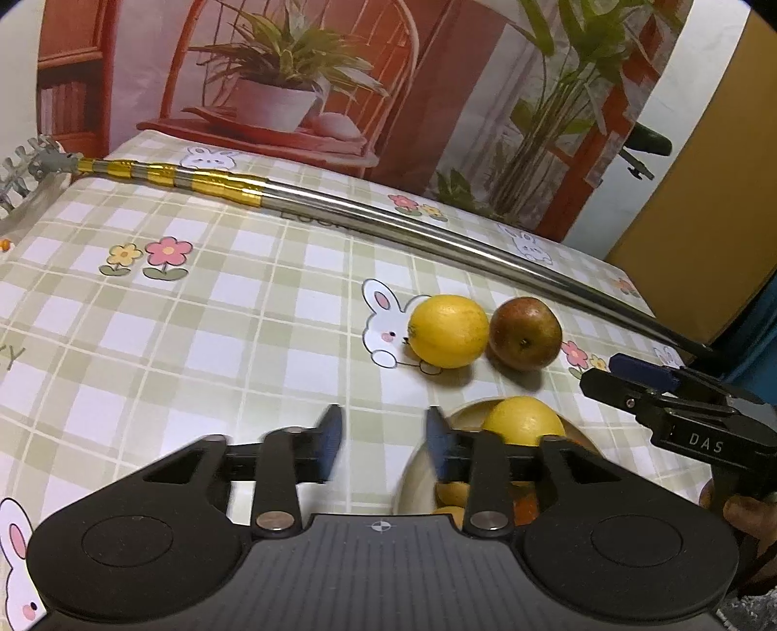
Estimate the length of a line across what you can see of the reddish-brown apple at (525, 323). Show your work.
True size ≈ 6.4 cm
Endpoints: (525, 296), (525, 372)
Apparent size = 372 − 296 = 76 px
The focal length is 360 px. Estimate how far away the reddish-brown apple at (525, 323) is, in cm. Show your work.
Depth = focal length × true size / apparent size = 360 × 6.4 / 76 = 30.3 cm
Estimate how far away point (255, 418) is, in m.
0.20
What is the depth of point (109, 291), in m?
0.21
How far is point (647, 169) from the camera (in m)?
0.78
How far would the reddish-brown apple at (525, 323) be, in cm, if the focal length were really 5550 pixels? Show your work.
Depth = focal length × true size / apparent size = 5550 × 6.4 / 76 = 467.4 cm
